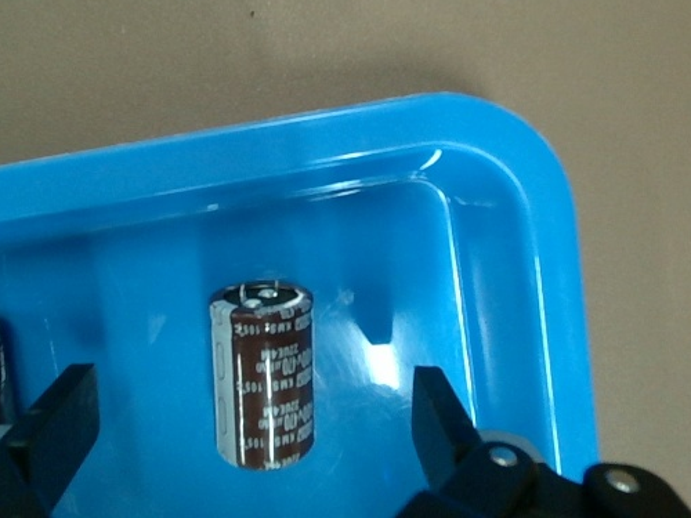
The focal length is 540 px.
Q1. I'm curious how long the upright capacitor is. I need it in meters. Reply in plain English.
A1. The longest visible dimension of the upright capacitor is 0.053 meters.

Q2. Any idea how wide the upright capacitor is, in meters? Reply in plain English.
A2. A gripper closing on the upright capacitor needs an opening of about 0.028 meters.

